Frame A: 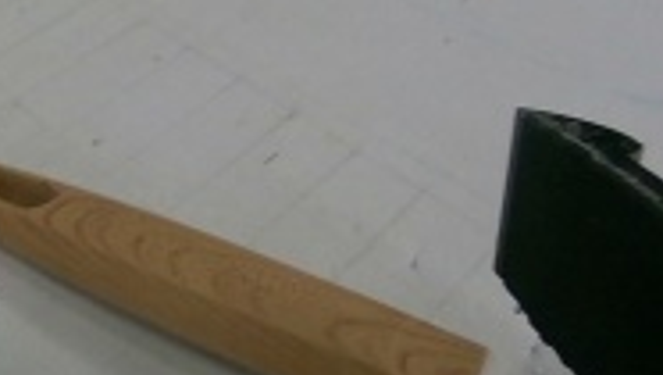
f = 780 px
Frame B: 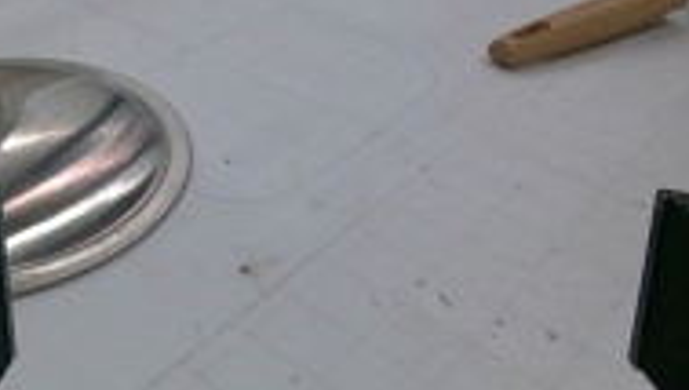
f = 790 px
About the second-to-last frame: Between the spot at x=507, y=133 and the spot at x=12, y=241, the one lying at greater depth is the spot at x=507, y=133.
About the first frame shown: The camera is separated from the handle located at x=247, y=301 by 140 mm.
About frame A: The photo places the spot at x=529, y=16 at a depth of 231 mm.
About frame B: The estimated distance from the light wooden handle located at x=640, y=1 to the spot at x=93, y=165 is 283 mm.
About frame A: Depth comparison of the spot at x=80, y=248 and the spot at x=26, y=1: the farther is the spot at x=26, y=1.
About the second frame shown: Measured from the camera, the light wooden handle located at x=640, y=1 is 407 mm away.
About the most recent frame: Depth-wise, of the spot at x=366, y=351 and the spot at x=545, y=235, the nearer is the spot at x=366, y=351.
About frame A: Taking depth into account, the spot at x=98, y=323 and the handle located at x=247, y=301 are 36 mm apart.
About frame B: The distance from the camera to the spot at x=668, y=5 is 418 mm.
